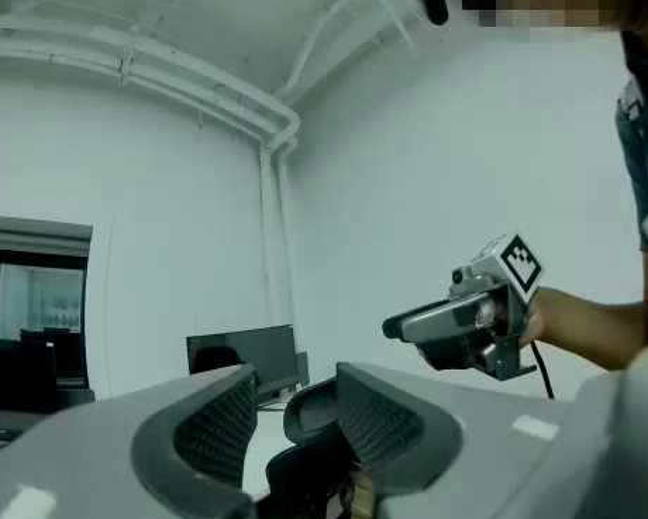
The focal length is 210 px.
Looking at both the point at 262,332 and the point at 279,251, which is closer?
the point at 262,332

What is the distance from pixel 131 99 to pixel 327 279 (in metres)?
1.966

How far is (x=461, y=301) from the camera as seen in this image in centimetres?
19.6

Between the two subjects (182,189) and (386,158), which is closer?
(182,189)

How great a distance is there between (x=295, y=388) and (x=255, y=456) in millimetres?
649

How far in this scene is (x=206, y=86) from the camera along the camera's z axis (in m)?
1.236

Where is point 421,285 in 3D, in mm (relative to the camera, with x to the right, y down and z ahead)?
(564, 147, 1176)

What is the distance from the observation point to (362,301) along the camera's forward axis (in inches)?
54.10

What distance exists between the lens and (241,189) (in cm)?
153.4

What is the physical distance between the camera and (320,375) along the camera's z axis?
1481 mm

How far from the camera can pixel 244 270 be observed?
1373 mm

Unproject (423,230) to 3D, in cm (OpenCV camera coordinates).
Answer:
(58.4, -17.0, 120.1)

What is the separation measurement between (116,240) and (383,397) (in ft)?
4.257

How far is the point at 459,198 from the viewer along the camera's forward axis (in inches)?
43.06

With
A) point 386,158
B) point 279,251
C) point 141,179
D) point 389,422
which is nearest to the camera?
point 389,422

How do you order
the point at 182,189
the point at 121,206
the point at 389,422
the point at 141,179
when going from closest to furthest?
the point at 389,422
the point at 121,206
the point at 141,179
the point at 182,189

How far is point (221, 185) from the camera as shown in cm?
139.9

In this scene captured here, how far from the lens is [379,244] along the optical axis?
1.351 metres

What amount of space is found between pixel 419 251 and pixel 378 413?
49.17 inches

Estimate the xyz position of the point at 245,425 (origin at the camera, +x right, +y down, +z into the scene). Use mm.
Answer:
(-41, 92, 94)

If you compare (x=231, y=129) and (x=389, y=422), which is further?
(x=231, y=129)

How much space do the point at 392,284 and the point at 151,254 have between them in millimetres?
1394

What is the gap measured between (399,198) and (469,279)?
1.181 metres
